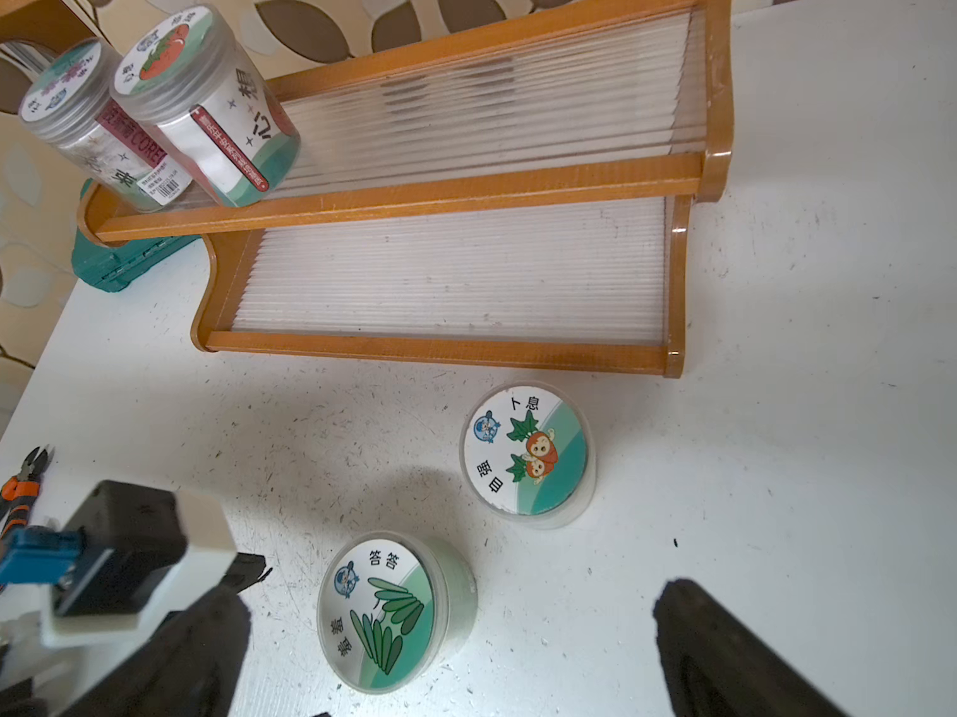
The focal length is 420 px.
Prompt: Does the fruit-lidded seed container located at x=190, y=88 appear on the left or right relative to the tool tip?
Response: Left

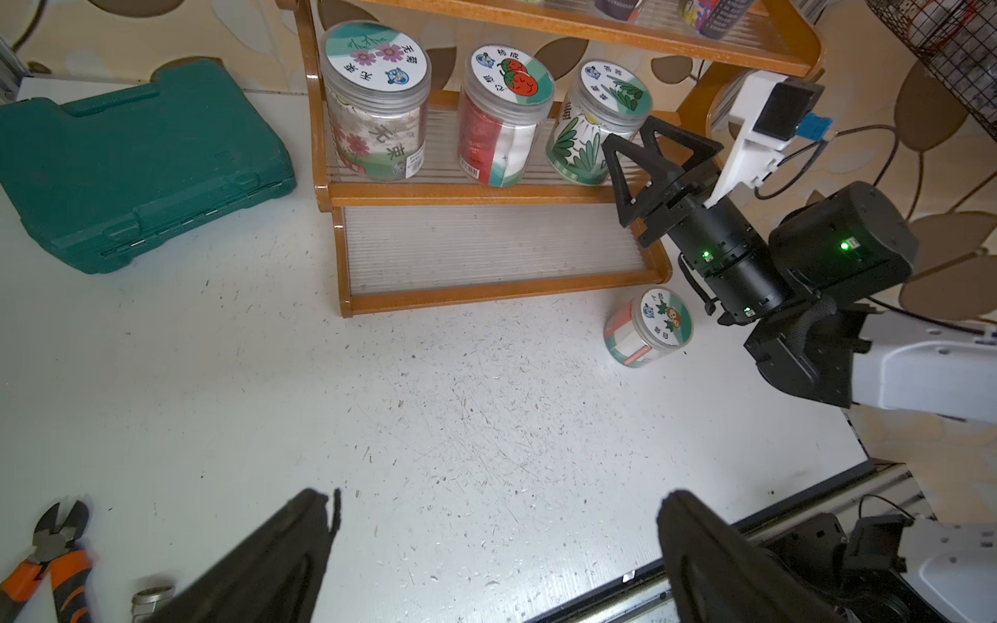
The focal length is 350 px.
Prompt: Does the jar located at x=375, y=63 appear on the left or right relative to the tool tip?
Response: Left

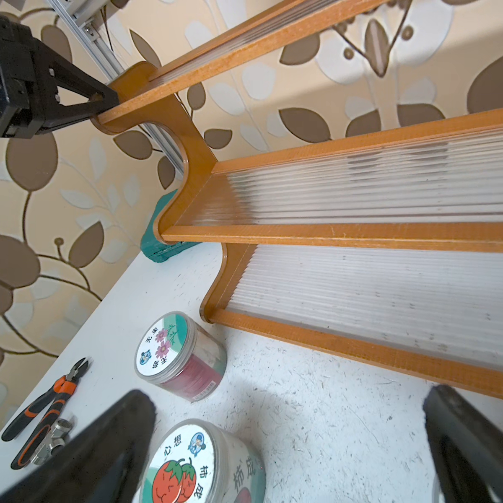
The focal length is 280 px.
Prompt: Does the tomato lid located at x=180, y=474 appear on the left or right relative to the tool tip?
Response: Left

